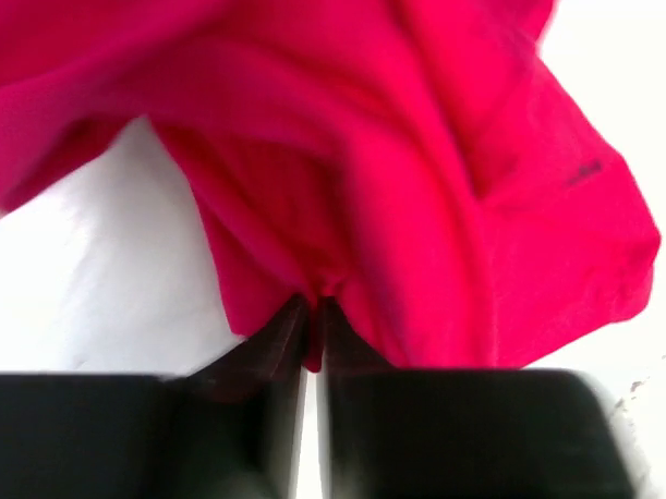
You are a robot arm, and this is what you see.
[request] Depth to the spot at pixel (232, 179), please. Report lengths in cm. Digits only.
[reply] 13.0
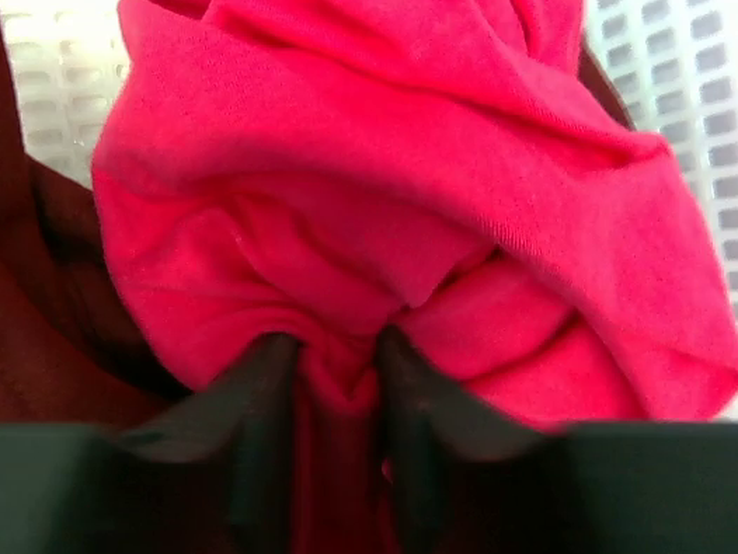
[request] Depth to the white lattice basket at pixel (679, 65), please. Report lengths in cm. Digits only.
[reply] 18.5
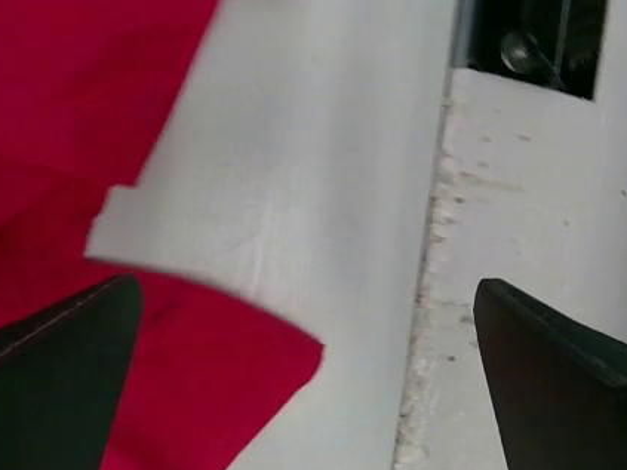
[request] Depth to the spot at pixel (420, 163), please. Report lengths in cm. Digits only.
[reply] 38.1
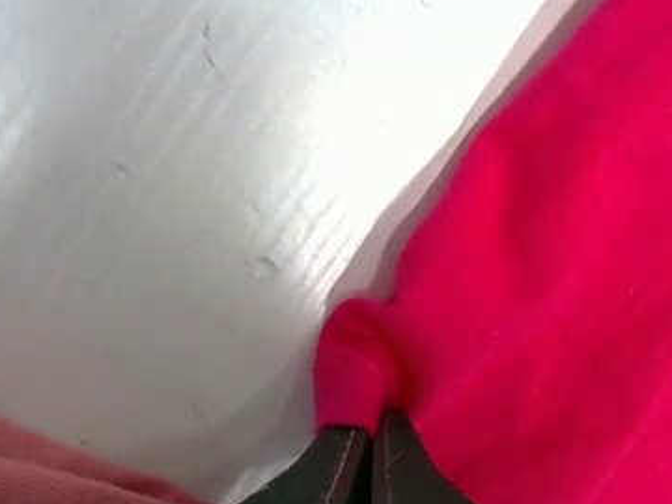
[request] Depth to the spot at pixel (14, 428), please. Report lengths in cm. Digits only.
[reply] 12.6
